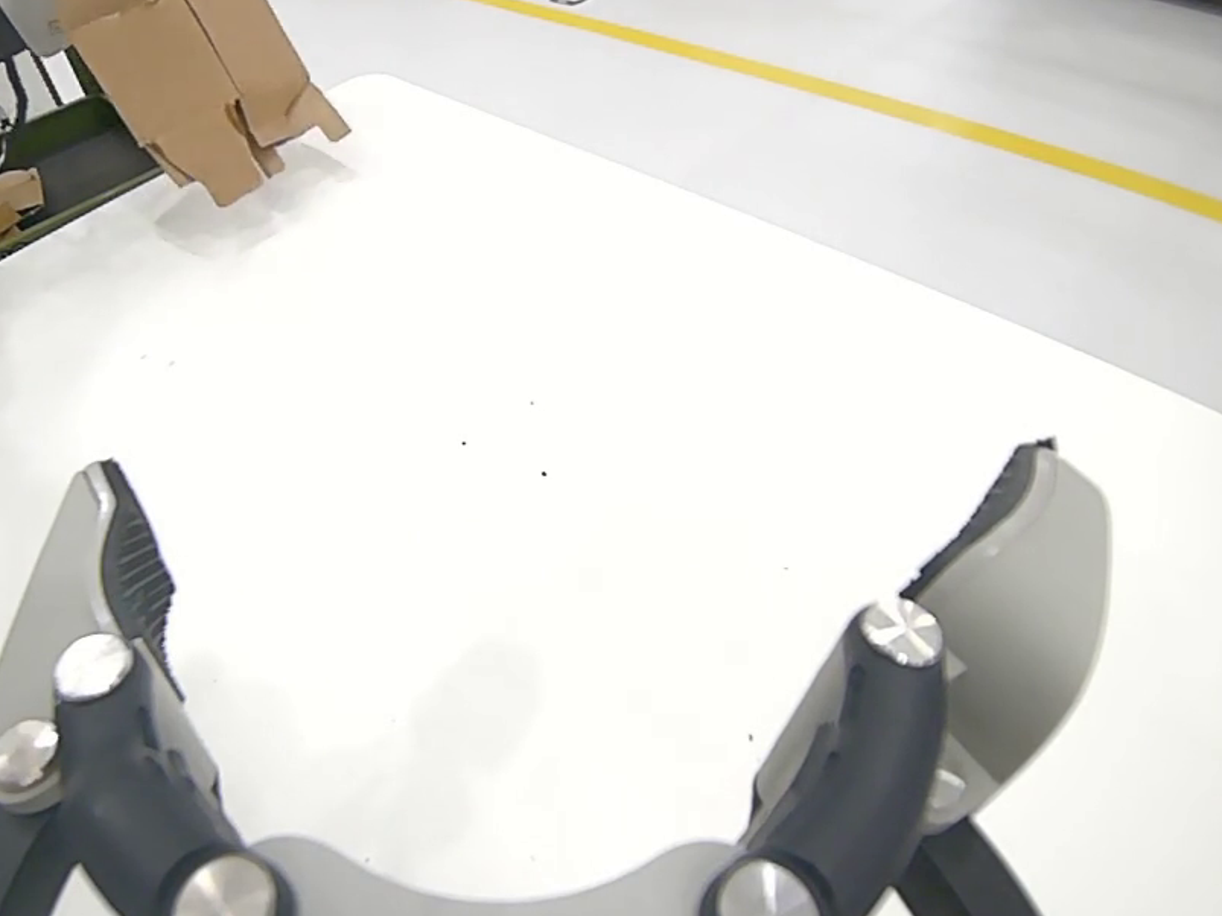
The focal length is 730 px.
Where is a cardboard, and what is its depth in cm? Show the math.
Pixel: (178, 29)
Endpoints: (115, 106), (271, 11)
Size in pixels = sqrt((271 - 115)**2 + (106 - 11)**2) = 183 px
Actual size ~ 13.4 cm
Depth = focal length * actual size / size in pixels = 730 * 13.4 / 183 = 53.5 cm
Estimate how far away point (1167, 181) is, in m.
1.57
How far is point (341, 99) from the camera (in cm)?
67.4
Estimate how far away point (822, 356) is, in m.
0.42
